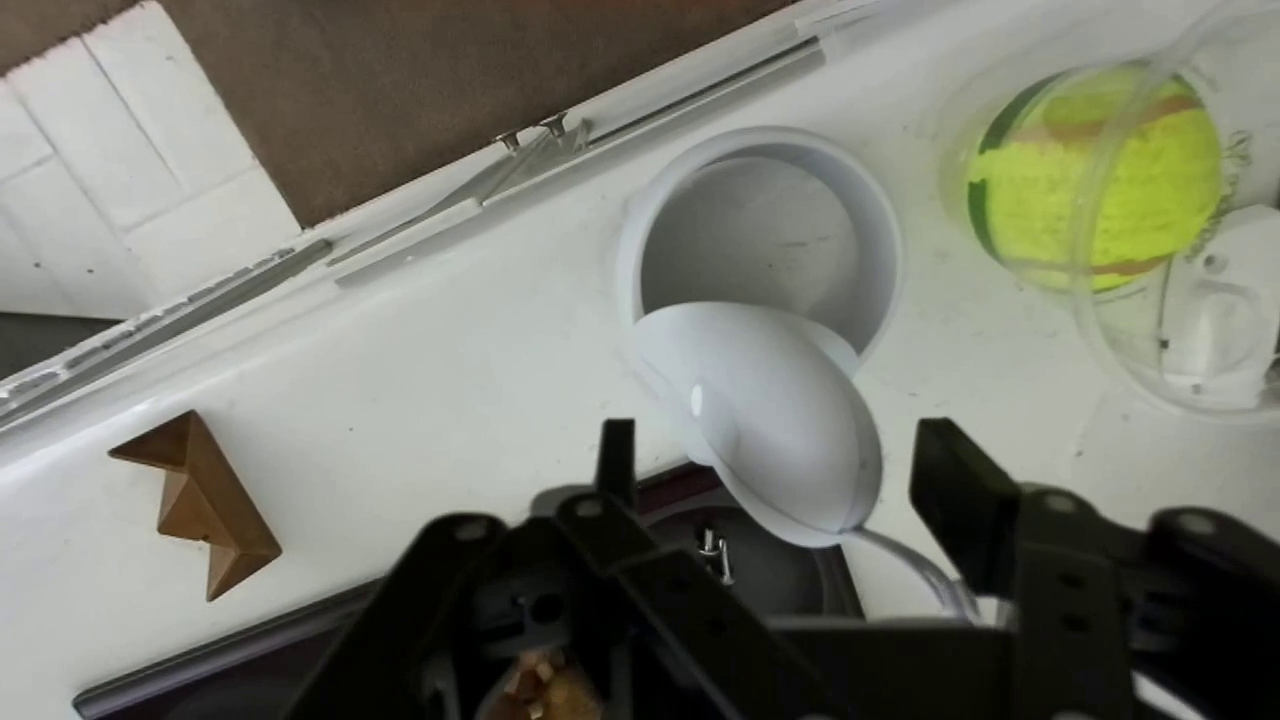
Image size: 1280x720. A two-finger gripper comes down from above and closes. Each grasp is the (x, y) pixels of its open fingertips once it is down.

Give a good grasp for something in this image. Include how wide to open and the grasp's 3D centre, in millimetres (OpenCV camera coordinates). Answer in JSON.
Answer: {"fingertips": [[646, 397], [918, 409]], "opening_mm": 66, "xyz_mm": [33, 9, 172]}

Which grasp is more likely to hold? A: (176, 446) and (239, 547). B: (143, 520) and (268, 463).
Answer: B

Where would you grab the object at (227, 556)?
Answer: [[151, 518], [265, 478]]

